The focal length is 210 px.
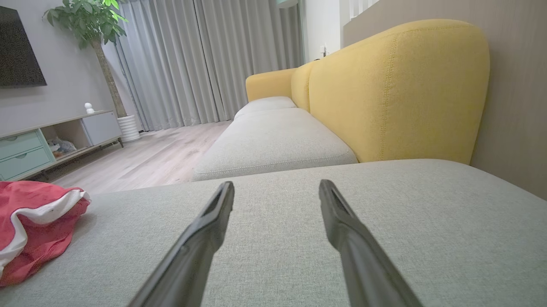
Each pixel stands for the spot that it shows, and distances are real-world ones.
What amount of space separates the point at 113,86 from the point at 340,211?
12.496 ft

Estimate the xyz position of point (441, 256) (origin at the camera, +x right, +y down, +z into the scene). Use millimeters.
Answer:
(180, 92, 222)

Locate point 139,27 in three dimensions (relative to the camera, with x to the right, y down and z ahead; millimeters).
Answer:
(-2098, -2244, 3197)

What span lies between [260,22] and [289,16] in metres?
0.454

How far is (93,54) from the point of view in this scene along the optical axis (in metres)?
2.806

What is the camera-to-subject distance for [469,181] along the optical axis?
35.9 cm

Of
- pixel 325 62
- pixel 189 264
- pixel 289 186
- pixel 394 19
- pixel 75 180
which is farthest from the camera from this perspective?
pixel 75 180

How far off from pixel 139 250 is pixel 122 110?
3573 mm

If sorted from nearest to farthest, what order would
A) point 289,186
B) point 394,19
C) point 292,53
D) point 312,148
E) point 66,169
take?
point 289,186 → point 312,148 → point 394,19 → point 66,169 → point 292,53

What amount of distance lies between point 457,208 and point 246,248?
296 mm

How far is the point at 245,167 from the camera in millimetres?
661

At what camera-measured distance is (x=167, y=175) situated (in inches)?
64.50

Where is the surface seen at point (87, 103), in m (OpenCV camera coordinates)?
(-2.270, -0.822, 2.501)

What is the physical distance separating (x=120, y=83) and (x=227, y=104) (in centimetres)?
170.7

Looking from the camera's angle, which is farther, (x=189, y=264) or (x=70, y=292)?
(x=70, y=292)

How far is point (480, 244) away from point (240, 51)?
3802 mm

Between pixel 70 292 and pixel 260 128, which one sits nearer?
pixel 70 292

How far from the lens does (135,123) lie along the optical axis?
122.22 inches

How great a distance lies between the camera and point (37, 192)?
319 mm

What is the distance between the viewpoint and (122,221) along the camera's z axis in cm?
36.3

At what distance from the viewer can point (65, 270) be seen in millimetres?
270

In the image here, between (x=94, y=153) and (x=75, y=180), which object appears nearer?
(x=75, y=180)

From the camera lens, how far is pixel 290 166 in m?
0.653
